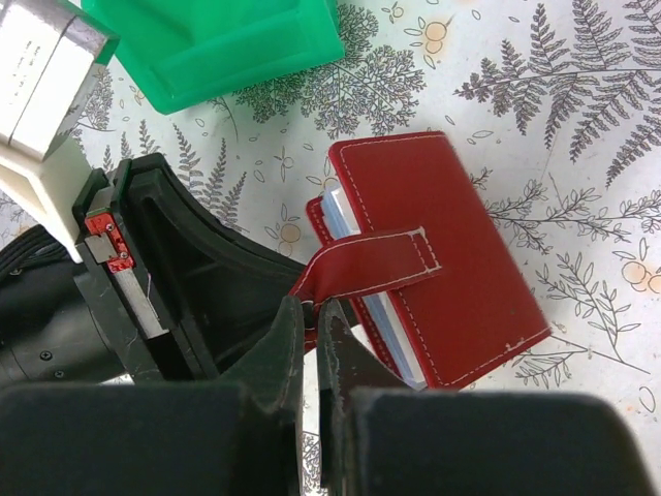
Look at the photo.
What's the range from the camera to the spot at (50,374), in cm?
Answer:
about 15.8 centimetres
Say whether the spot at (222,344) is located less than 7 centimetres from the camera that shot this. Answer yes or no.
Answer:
no
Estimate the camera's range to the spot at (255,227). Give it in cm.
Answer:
about 27.0 centimetres
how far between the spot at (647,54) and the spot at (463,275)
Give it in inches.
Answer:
about 5.1 inches
